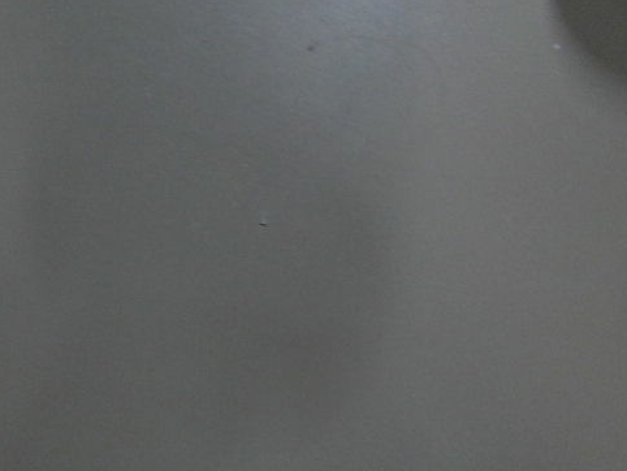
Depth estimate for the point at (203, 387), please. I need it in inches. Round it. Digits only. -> 12
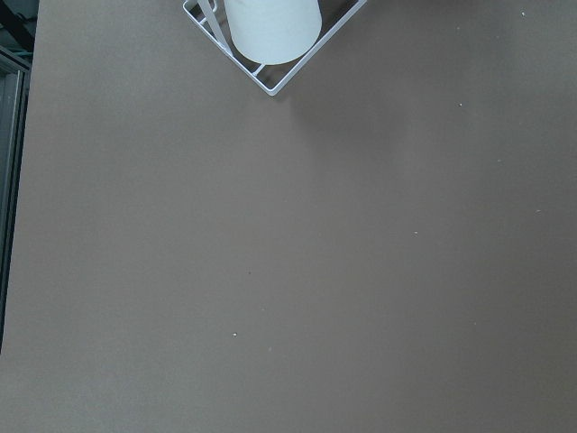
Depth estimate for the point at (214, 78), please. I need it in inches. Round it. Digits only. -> 16
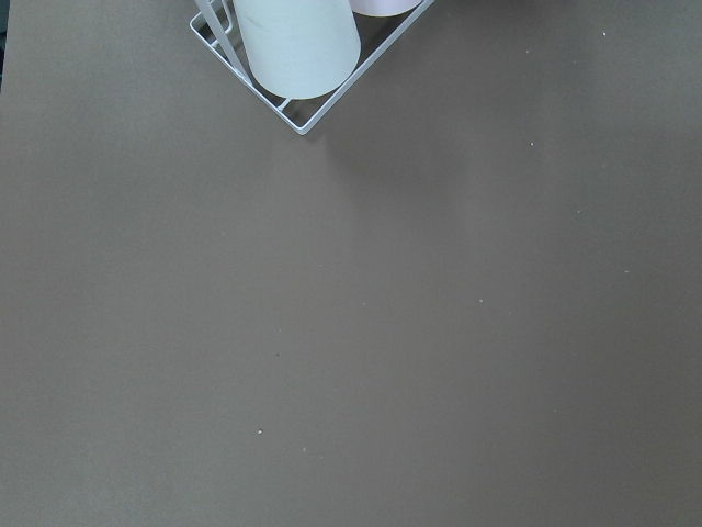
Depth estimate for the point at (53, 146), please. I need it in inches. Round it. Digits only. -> 16
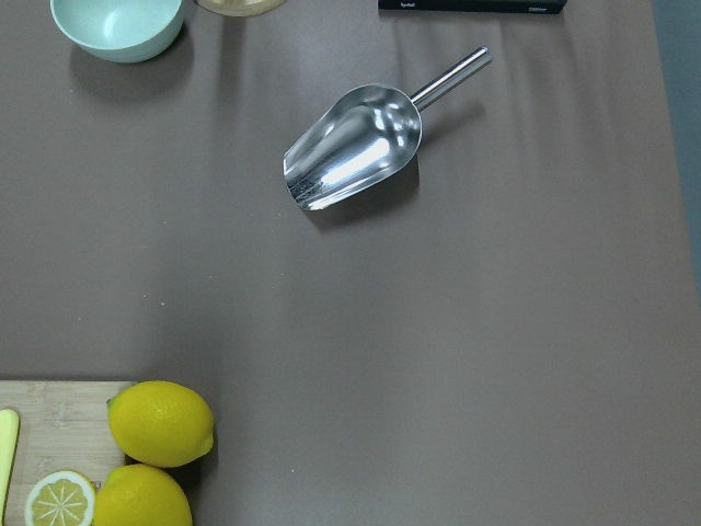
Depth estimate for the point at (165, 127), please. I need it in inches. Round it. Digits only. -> 21
